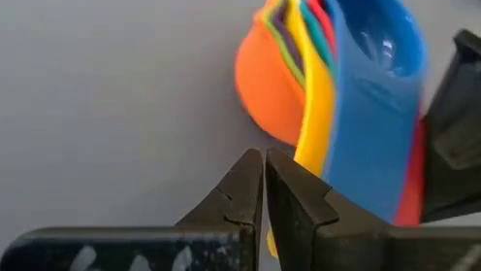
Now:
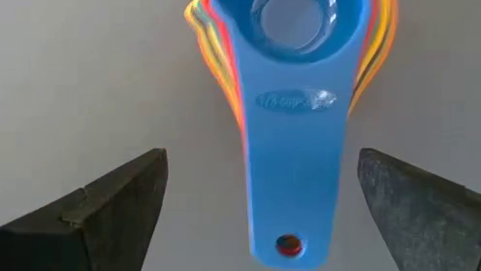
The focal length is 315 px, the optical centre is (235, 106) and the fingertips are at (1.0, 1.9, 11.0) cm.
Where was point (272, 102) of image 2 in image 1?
[364, 87]
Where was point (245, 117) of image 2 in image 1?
[342, 87]
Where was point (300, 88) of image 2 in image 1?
[386, 87]
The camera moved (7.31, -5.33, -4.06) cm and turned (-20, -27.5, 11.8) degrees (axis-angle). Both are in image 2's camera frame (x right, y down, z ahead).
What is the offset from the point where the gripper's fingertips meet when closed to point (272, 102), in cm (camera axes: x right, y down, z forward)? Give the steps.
In image 1: (364, 87)
Lens distortion: small
Corrected for the turn = (364, 87) rotated by (20, 27.5, -11.8) degrees = (621, -138)
Parallax in x = 621 - 272 = 349 px
Pixels from centre = 621 - 235 = 386 px
Depth = (focal length · move right - pixels from centre · move ahead) / parallax = (315 · 7.31 - 386 · (-4.06)) / 349 = (2302.65 - (-1567.16)) / 349 = 3869.81 / 349 = 11.1 cm
Right of the camera = (x - centre x) · depth / focal length = (272 - 235) · 11.1 / 315 = 1.3 cm
Down from the camera = (y - centre y) · depth / focal length = (102 - 106) · 11.1 / 315 = -0.1 cm
From the fingertips = (right, down, depth) - fingertips = (1.3, -0.1, 11.1) - (1.0, 1.9, 11.0) = (0.3, -2.0, 0.1) cm
Would the fingertips close on that exact spot? no
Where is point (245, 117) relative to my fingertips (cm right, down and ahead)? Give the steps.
In image 1: (342, 87)
Lens distortion: small
Corrected for the turn = (342, 87) rotated by (20, 27.5, -11.8) degrees = (571, -121)
Parallax in x = 571 - 245 = 326 px
Pixels from centre = 571 - 235 = 336 px
Depth = (focal length · move right - pixels from centre · move ahead) / parallax = (315 · 7.31 - 336 · (-4.06)) / 326 = (2302.65 - (-1364.16)) / 326 = 3666.81 / 326 = 11.2 cm
Right of the camera = (x - centre x) · depth / focal length = (245 - 235) · 11.2 / 315 = 0.4 cm
Down from the camera = (y - centre y) · depth / focal length = (117 - 106) · 11.2 / 315 = 0.4 cm
From the fingertips = (right, down, depth) - fingertips = (0.4, 0.4, 11.2) - (1.0, 1.9, 11.0) = (-0.6, -1.5, 0.2) cm
Would the fingertips close on that exact spot? maybe
